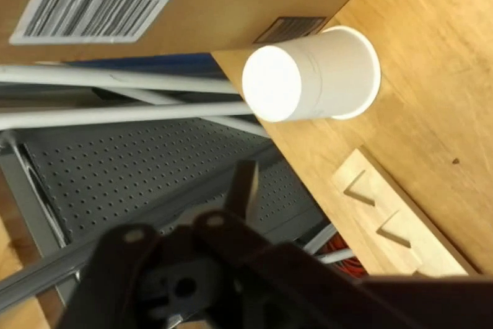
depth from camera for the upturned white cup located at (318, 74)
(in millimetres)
359 millimetres
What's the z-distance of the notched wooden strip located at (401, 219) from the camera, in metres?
0.417 metres
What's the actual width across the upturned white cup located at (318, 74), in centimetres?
7.1 centimetres
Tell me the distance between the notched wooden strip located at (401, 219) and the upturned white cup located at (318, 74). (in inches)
6.4 inches
